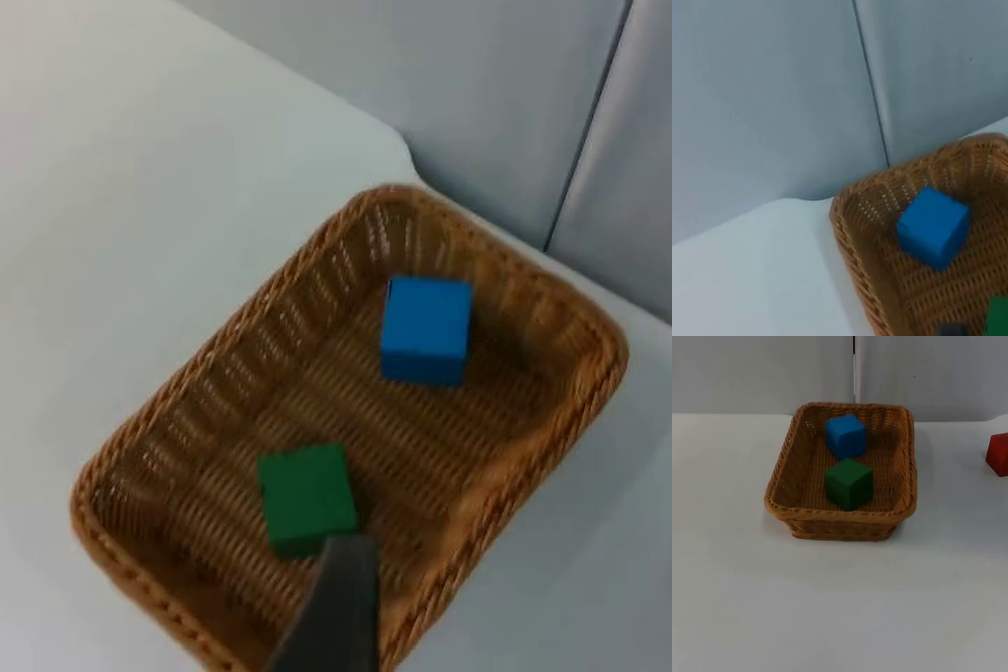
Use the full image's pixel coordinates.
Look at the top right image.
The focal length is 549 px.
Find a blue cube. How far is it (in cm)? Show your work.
Location: (932, 227)
Edge pixels: (916, 258), (950, 197)
Size in pixels = √((950 - 916)² + (258 - 197)²) = 70 px
Real size ≈ 6.8 cm
Distance from the camera = focal length · real size / size in pixels = 549 · 6.8 / 70 = 53.3 cm
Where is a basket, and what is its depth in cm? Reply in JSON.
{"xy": [855, 270], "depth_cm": 47.5}
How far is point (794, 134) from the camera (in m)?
0.54
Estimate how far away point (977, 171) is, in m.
0.56
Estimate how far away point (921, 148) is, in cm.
65.5
